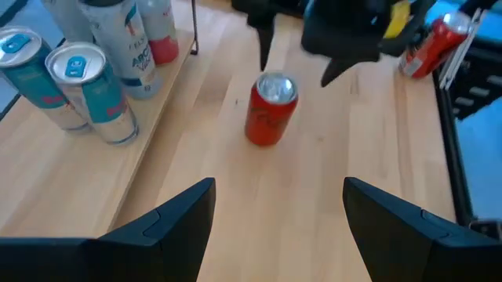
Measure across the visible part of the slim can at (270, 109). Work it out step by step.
Actual size ≈ 6.0 cm
Edge pixels: (248, 105), (291, 113)
Apparent size = √((291 - 248)² + (113 - 105)²) = 44 px
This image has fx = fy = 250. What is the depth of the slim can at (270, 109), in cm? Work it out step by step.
Distance = focal length × actual size / apparent size = 250 × 6.0 / 44 = 34.1 cm
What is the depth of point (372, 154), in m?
0.45
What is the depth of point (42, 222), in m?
0.29
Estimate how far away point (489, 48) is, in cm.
59.2
